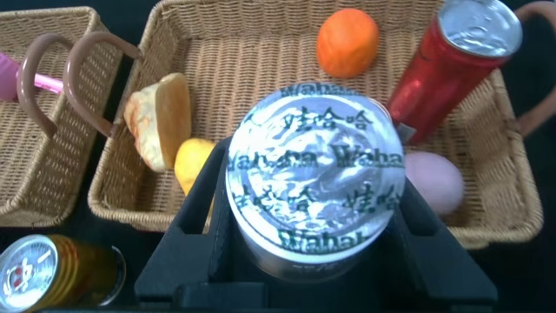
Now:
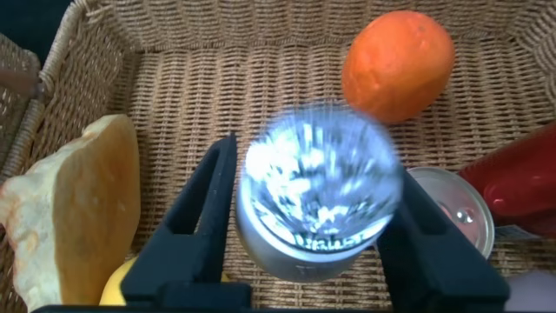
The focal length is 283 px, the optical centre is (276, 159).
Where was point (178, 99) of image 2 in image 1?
[214, 67]
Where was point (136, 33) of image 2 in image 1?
[188, 26]
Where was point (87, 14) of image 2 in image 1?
[162, 13]
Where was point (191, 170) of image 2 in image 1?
[222, 108]
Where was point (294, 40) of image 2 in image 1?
[291, 30]
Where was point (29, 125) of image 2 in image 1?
[134, 73]
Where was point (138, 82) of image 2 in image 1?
[188, 57]
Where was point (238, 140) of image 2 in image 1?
[251, 91]
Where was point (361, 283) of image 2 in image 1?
hidden
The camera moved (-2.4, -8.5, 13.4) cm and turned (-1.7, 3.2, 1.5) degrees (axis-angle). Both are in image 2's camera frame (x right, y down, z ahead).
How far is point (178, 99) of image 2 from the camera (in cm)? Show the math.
Same point in image 1: (214, 67)
Lens distortion: small
Without the rotation = (214, 67) rotated by (1.7, -3.2, -1.5) degrees = (194, 58)
Disparity in y = 58 - 99 = -41 px
Pixels from centre = 58 - 159 = -101 px
Depth = (focal length · move down - pixels from centre · move ahead) / disparity = (283 · (-8.5) - (-101) · 13.4) / (-41) = (-2405.5 - (-1353.4)) / (-41) = -1052.1 / (-41) = 25.7 cm
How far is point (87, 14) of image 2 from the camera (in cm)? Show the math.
Same point in image 1: (162, 13)
Lens distortion: small
Without the rotation = (162, 13) rotated by (1.7, -3.2, -1.5) degrees = (137, 2)
Disparity in x = 137 - 87 = 50 px
Pixels from centre = 137 - 276 = -139 px
Depth = (focal length · move right - pixels from centre · move ahead) / disparity = (283 · (-2.4) - (-139) · 13.4) / 50 = (-679.2 - (-1862.6)) / 50 = 1183.4 / 50 = 23.7 cm
